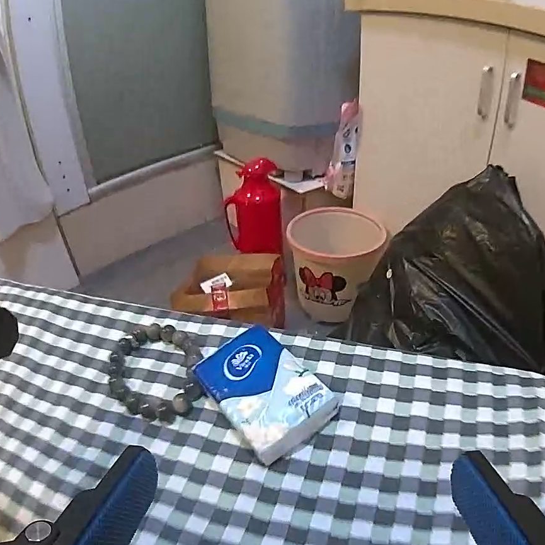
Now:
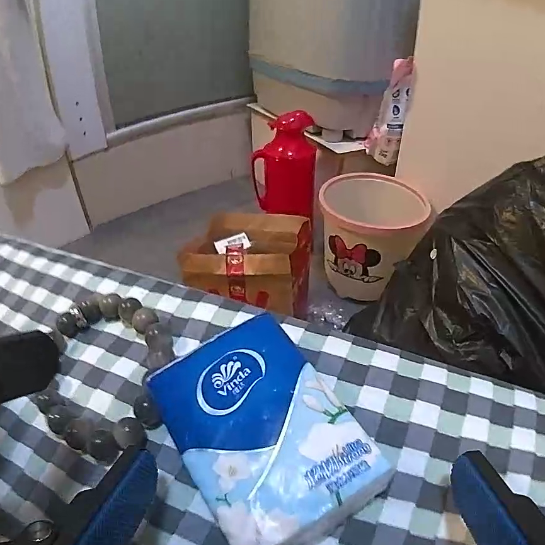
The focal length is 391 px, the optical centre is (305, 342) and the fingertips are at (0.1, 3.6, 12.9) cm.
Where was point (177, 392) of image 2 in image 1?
[210, 373]
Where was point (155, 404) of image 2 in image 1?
[198, 382]
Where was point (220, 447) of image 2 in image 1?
[241, 394]
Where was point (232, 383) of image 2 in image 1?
[244, 362]
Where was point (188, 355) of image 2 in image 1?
[212, 355]
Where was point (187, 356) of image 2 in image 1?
[211, 355]
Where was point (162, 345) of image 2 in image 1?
[195, 351]
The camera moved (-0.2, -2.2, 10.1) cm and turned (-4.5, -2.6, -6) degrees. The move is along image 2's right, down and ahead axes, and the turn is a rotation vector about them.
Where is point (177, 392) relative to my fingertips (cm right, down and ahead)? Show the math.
In image 1: (210, 373)
Lens distortion: small
Without the rotation = (210, 373) rotated by (4.5, 2.6, 6) degrees = (228, 333)
Disparity in y = 333 - 392 = -59 px
Pixels from centre = 333 - 342 = -9 px
Depth = (focal length * move down - pixels from centre * move ahead) / disparity = (391 * (-2.2) - (-9) * 10.1) / (-59) = (-860.2 - (-90.9)) / (-59) = -769.3 / (-59) = 13.0 cm
Right of the camera = (x - centre x) * depth / focal length = (177 - 305) * 13.0 / 391 = -4.3 cm
Down from the camera = (y - centre y) * depth / focal length = (392 - 342) * 13.0 / 391 = 1.7 cm
From the fingertips = (right, down, depth) - fingertips = (-4.3, 1.7, 13.0) - (0.1, 3.6, 12.9) = (-4.4, -1.9, 0.1) cm
Is that point where the fingertips would close? no
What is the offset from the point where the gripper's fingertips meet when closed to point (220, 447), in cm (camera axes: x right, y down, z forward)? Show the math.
In image 1: (241, 394)
Lens distortion: small
Without the rotation = (241, 394) rotated by (4.5, 2.6, 6) degrees = (256, 357)
Disparity in y = 357 - 447 = -90 px
Pixels from centre = 357 - 342 = 15 px
Depth = (focal length * move down - pixels from centre * move ahead) / disparity = (391 * (-2.2) - 15 * 10.1) / (-90) = (-860.2 - 151.5) / (-90) = -1011.7 / (-90) = 11.2 cm
Right of the camera = (x - centre x) * depth / focal length = (220 - 305) * 11.2 / 391 = -2.4 cm
Down from the camera = (y - centre y) * depth / focal length = (447 - 342) * 11.2 / 391 = 3.0 cm
From the fingertips = (right, down, depth) - fingertips = (-2.4, 3.0, 11.2) - (0.1, 3.6, 12.9) = (-2.5, -0.6, -1.7) cm
Is that point where the fingertips would close? maybe
